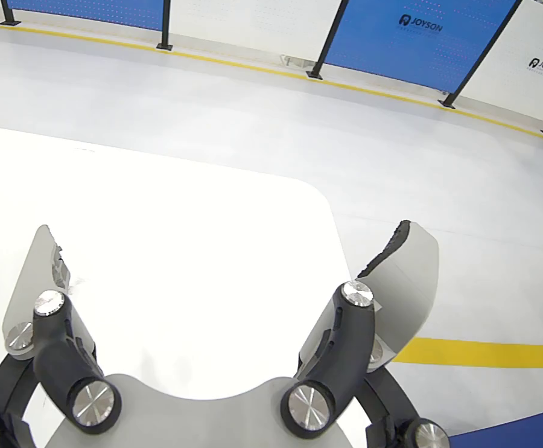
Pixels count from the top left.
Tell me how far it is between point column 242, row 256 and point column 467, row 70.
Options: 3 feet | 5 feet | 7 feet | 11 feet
11 feet
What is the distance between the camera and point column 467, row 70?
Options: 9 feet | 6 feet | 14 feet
9 feet
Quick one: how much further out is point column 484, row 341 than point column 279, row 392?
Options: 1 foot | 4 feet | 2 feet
4 feet
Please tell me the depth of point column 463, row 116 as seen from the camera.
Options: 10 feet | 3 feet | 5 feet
10 feet
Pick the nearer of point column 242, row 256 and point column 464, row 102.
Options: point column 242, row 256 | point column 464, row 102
point column 242, row 256
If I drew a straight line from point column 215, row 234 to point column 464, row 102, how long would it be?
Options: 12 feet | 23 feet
12 feet
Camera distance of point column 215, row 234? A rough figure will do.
1 foot
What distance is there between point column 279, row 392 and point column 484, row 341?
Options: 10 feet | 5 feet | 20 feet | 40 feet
5 feet
